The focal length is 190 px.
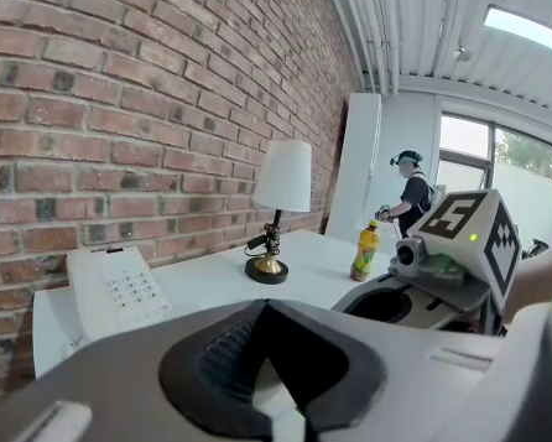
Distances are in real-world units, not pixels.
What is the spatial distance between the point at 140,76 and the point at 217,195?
1.270ft

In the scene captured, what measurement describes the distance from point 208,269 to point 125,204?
277mm

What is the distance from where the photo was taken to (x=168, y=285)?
1.282 ft

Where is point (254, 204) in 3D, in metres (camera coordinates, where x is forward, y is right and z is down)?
(0.762, -0.089, -0.066)

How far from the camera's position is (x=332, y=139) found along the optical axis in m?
1.444

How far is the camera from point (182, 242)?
50.6cm

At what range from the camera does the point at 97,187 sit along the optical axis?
0.923 ft

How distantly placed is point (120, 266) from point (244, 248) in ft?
1.483

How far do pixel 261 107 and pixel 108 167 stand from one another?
0.554 metres

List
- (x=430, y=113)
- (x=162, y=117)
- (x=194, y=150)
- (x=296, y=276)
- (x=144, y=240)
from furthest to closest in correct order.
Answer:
(x=430, y=113), (x=296, y=276), (x=194, y=150), (x=144, y=240), (x=162, y=117)

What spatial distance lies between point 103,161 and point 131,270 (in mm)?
228

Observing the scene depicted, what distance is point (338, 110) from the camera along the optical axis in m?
1.425

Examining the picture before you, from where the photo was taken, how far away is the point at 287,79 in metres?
0.714

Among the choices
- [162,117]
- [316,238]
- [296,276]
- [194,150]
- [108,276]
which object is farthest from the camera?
[316,238]

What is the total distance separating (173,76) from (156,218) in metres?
0.355

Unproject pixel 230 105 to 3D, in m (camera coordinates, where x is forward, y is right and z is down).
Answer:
(0.512, -0.139, -0.359)

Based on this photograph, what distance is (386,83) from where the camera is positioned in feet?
6.446

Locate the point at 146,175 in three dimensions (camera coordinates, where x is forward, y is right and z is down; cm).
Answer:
(36.8, -29.7, -10.3)

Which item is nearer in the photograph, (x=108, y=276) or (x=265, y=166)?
(x=108, y=276)

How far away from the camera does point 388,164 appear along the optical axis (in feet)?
8.072

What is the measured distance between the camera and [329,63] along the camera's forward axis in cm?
106.0

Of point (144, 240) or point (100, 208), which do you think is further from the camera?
point (144, 240)
